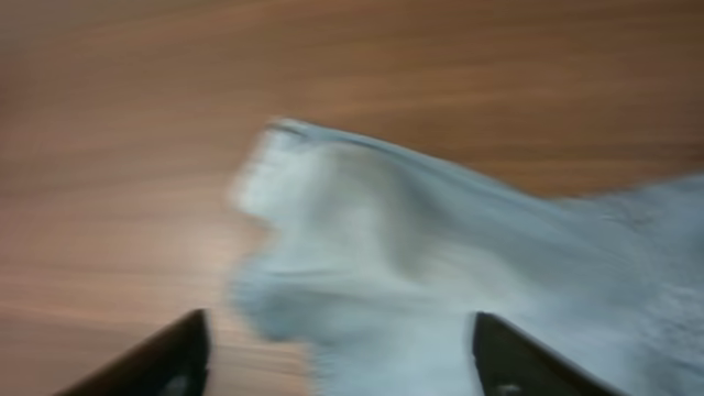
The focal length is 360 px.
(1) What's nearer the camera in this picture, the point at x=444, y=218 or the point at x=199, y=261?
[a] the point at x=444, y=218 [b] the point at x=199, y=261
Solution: [a]
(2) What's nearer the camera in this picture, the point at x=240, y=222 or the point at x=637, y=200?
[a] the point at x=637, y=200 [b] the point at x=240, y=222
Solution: [a]
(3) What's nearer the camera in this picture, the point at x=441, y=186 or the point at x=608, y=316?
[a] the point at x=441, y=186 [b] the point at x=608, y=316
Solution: [b]
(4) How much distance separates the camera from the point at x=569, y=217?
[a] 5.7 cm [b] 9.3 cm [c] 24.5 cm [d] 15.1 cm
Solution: [c]
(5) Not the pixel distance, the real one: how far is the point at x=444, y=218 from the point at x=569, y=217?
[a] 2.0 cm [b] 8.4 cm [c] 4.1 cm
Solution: [b]
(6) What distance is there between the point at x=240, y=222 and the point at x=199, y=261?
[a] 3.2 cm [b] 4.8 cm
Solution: [b]
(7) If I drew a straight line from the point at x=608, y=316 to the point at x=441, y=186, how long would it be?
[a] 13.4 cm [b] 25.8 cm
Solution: [a]
